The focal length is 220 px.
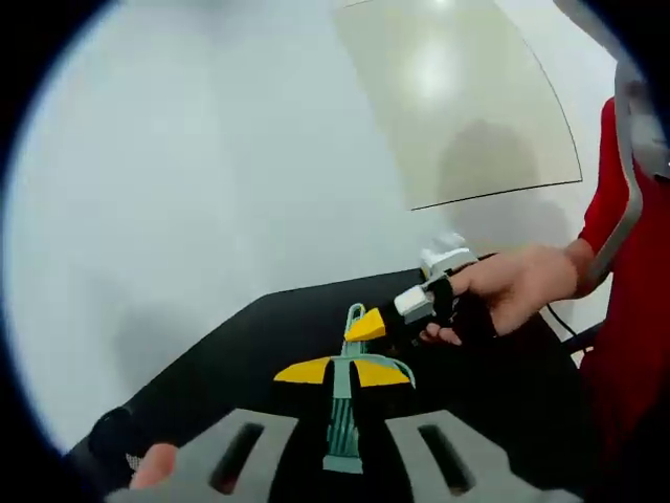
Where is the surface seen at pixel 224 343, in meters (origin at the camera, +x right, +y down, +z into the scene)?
(-0.263, 0.188, 0.417)

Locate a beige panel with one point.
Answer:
(461, 94)

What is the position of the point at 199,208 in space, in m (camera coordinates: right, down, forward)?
(-0.418, -0.148, 0.536)

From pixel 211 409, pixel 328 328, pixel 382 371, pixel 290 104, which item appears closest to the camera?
pixel 382 371

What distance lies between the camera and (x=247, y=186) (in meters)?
0.63

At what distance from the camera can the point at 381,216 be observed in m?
0.55

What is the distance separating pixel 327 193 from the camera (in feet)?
1.88

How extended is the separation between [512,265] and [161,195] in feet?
2.30

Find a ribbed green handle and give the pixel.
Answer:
(342, 414)

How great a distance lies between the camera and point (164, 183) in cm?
42.0

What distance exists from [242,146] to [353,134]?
0.37 m

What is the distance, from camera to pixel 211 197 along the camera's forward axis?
1.926ft

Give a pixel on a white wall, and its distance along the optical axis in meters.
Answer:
(209, 157), 0.580 meters

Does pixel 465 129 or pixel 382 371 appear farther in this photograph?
pixel 465 129

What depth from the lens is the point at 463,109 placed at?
39.9cm

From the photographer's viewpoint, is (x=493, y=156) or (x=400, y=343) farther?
(x=493, y=156)

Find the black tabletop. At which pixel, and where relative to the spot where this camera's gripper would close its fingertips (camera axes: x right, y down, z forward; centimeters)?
[283,325], offset (-12.3, 9.0, 31.8)

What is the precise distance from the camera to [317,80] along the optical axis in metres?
0.47

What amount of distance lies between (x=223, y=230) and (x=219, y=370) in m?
0.45

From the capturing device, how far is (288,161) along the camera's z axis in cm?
57.6

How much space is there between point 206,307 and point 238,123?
58.8 centimetres
